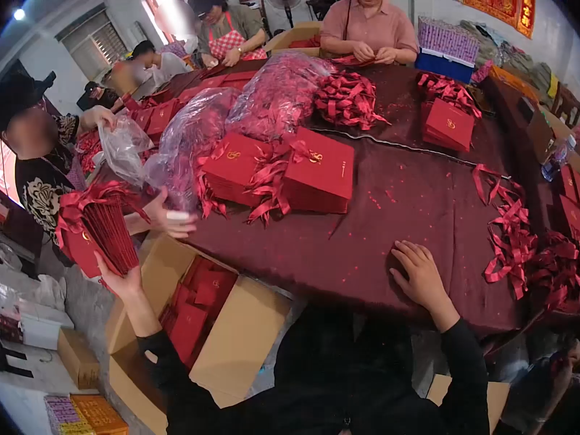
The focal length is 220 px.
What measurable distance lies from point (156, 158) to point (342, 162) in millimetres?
489

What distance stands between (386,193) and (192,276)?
78.8 cm

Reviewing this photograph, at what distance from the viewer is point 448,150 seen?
47.3 cm

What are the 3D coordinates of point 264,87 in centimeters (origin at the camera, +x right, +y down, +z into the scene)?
(-7.3, -37.2, 55.9)

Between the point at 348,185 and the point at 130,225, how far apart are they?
0.594 m

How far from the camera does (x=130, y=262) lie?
34.1cm

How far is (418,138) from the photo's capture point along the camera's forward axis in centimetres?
53.3

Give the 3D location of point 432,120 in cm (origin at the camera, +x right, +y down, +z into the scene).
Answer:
(39.0, -26.6, 47.5)

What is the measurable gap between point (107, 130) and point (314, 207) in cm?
73.0

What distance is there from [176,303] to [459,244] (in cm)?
96.7

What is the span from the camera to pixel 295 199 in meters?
0.478

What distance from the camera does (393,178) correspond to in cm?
50.1

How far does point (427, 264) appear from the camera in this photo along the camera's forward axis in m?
0.361

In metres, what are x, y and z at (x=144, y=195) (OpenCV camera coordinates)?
(-0.517, -0.079, 0.664)

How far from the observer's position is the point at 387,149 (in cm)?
53.3

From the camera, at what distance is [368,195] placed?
0.493 meters

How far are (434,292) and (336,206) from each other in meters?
0.269

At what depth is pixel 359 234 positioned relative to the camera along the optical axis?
46.3cm
